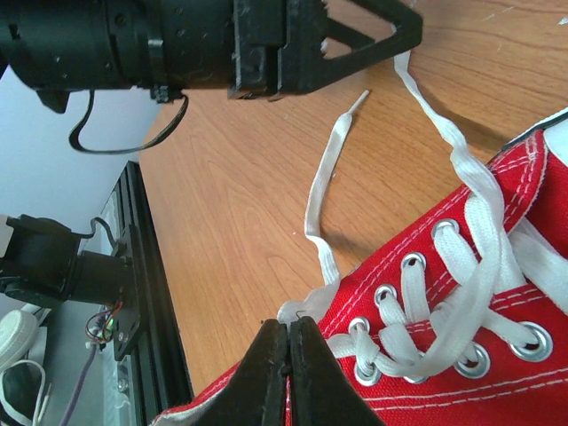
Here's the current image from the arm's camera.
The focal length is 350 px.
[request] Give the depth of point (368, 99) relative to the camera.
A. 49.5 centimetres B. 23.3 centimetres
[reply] B.
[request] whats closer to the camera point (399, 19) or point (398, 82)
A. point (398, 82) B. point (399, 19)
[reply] B.
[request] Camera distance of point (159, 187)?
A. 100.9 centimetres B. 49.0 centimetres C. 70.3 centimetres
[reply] B.
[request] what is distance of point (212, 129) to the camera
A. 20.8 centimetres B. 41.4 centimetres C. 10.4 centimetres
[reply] B.
